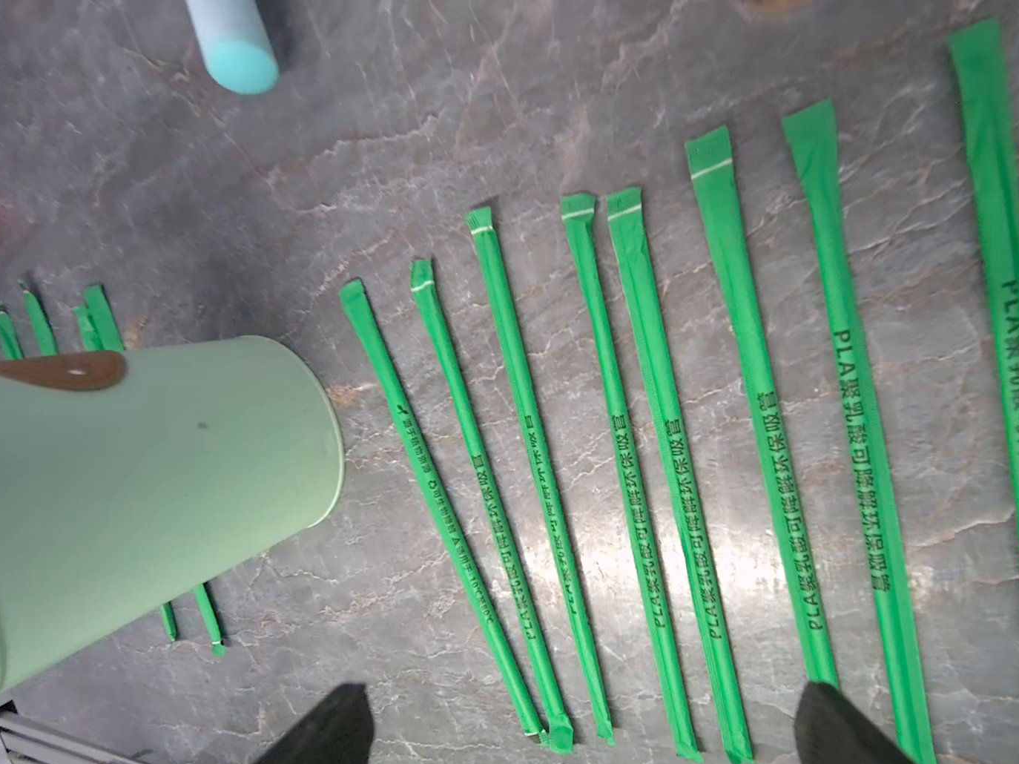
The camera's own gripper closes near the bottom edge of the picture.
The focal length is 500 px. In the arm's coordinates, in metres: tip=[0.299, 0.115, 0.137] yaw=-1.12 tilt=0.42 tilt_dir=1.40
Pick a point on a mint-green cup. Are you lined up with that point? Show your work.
Mint-green cup: at (53, 508)
Spot straight below the gripper: (679, 505)
Error right in the image: about -0.184 m
Error up in the image: about 0.011 m
Image right, in the arm's axes = (cos(yaw), sin(yaw)) = (cos(-1.12), sin(-1.12)) = (0.436, -0.900)
Image up, in the arm's axes = (-sin(yaw), cos(yaw)) = (0.900, 0.436)
Move = error right * image right + error up * image up = -0.184 * (0.436, -0.900) + 0.011 * (0.900, 0.436) = (-0.070, 0.170) m
New position = tip + move = (0.299, 0.115) + (-0.070, 0.170) = (0.229, 0.285) m
Distance to move = sqrt((-0.070)^2 + 0.170^2) = 0.184 m
Lined up (within 0.02 m)? 0.184 >= 0.02, so no
